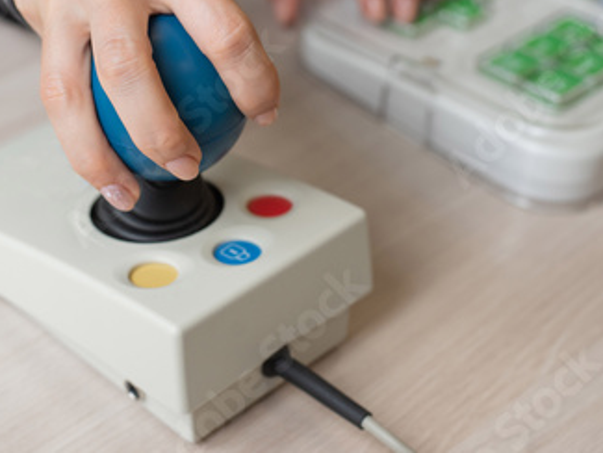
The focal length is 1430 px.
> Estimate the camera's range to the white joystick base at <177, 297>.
48.6 cm
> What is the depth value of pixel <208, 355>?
48.5 cm
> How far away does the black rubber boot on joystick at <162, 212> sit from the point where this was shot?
51.9 cm
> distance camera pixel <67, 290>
51.1 cm
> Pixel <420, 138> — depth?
63.3 cm
